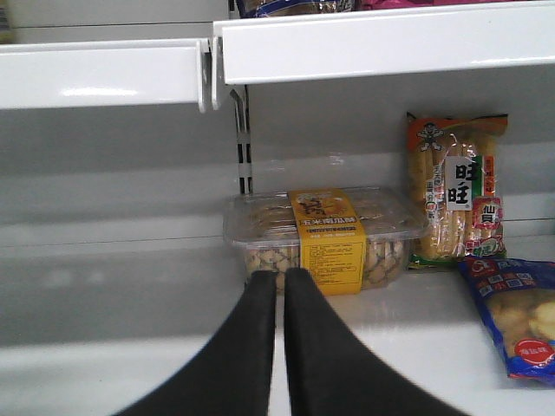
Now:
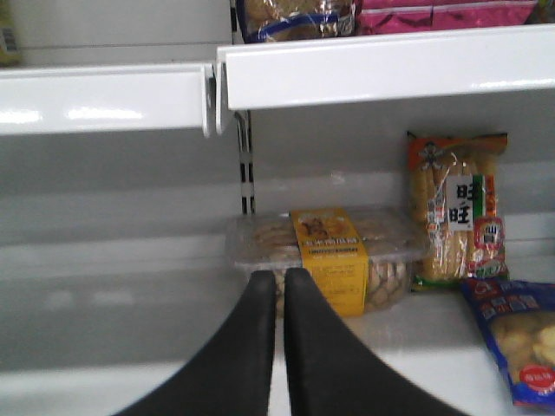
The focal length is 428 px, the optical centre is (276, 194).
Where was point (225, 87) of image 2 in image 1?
[221, 61]
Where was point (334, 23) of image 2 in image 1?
[333, 2]
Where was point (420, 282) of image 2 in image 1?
[417, 261]
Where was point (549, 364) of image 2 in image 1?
[544, 339]
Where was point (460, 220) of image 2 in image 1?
[458, 200]
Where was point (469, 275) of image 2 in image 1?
[467, 253]
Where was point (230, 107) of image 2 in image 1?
[226, 81]
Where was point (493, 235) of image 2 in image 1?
[492, 215]
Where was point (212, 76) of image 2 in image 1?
[208, 51]
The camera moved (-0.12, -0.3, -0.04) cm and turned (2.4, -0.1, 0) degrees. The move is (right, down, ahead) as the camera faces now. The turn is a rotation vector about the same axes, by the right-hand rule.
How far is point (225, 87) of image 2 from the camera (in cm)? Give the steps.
Same point in image 1: (221, 61)
Lens distortion: small
Without the rotation = (221, 61) rotated by (-2.4, 0.1, 0) degrees = (222, 80)
Disparity in y = 80 - 87 = -7 px, too small to triangulate
Estimated depth: about 22.2 cm
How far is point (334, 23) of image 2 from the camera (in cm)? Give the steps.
Same point in image 1: (333, 2)
Lens distortion: small
Without the rotation = (333, 2) rotated by (-2.4, 0.1, 0) degrees = (333, 23)
Disparity in x = 333 - 334 = -1 px, too small to triangulate
Estimated depth: about 44.4 cm
